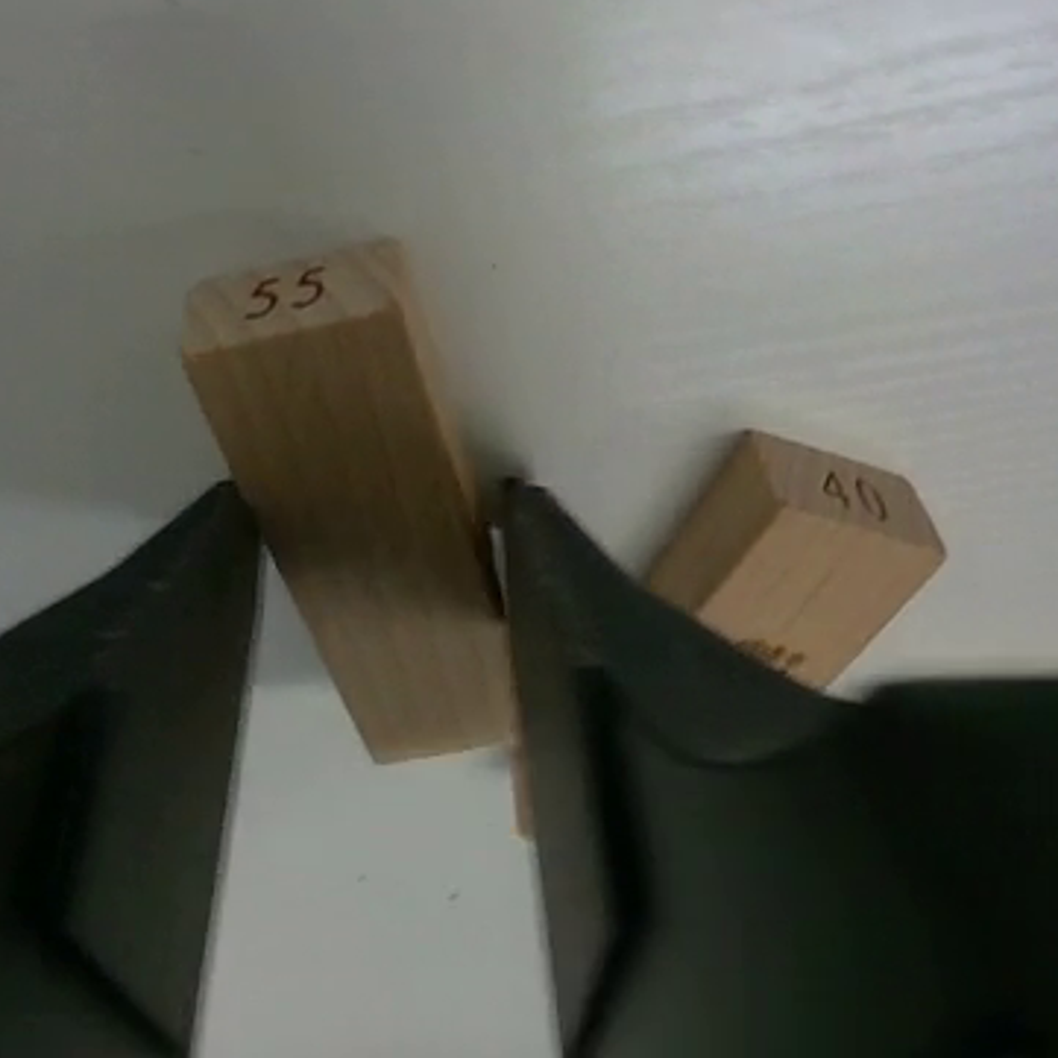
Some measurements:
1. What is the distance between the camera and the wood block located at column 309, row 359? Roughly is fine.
12 cm or so.
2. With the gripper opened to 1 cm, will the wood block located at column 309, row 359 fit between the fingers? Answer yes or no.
no
